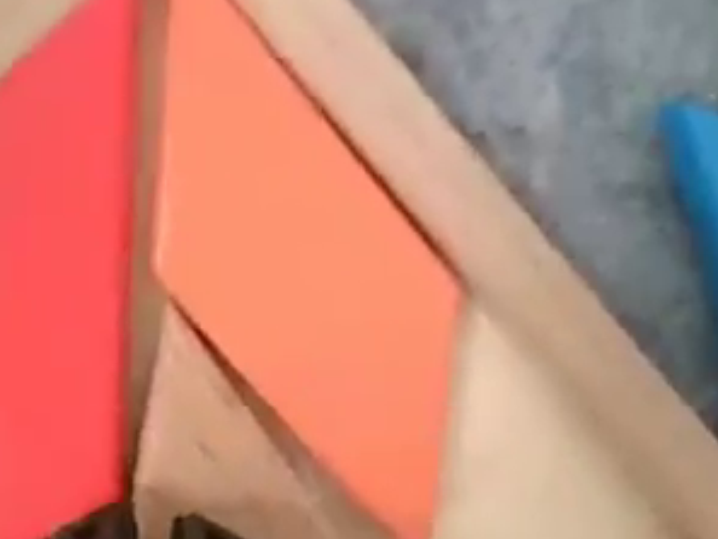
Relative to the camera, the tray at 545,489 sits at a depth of 145 millimetres.
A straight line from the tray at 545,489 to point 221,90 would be 66 millimetres long.
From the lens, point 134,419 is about 132 millimetres away.
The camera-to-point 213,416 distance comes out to 132 millimetres.
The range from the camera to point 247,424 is 133 millimetres.
